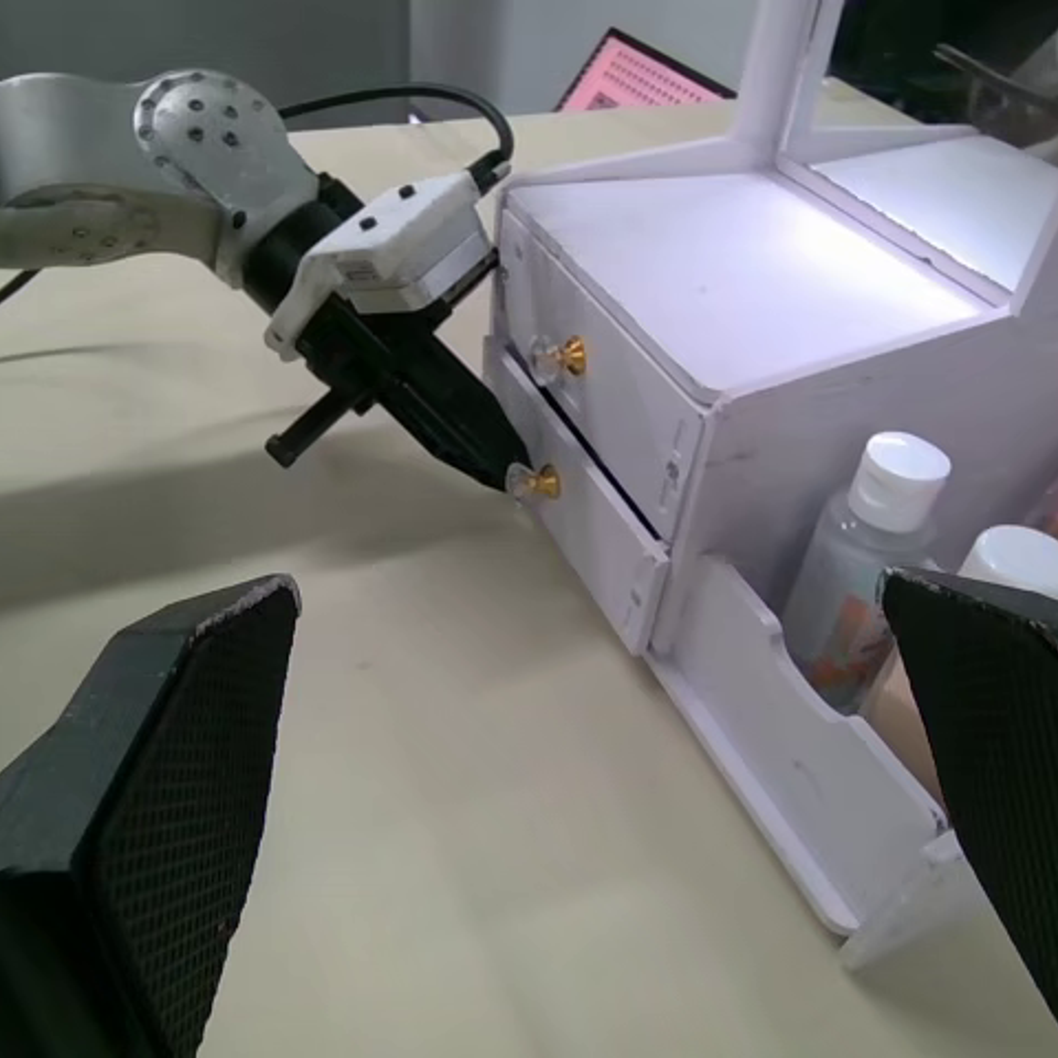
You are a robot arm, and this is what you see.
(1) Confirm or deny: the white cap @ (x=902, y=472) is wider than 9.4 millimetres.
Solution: Yes
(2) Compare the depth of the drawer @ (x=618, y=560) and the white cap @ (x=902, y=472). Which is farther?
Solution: The drawer
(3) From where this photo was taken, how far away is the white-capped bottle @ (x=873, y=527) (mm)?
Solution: 244 millimetres
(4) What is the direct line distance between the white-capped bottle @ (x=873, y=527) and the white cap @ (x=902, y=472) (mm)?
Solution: 19 millimetres
